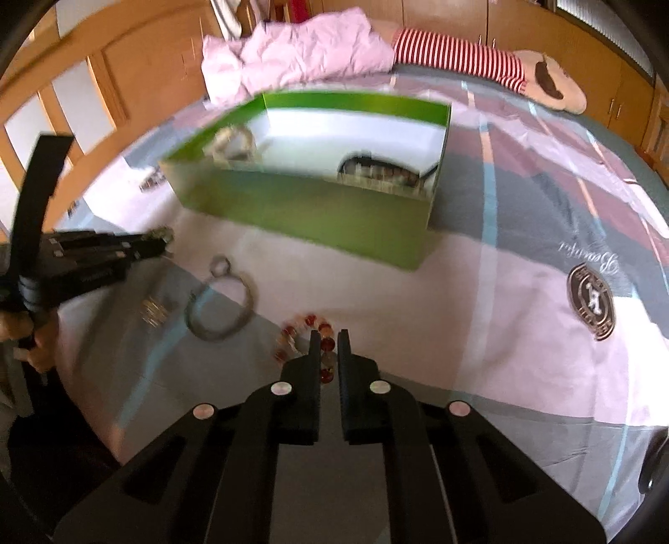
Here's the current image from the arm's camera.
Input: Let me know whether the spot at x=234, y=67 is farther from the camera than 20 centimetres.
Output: Yes
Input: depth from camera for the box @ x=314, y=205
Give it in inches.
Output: 7.0 inches
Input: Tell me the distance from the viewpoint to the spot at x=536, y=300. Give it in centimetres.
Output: 16.0 centimetres
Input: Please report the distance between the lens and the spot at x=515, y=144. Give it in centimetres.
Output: 26.8 centimetres
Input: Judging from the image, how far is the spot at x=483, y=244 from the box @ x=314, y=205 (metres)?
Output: 0.149 metres
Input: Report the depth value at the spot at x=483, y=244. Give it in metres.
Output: 0.198 metres
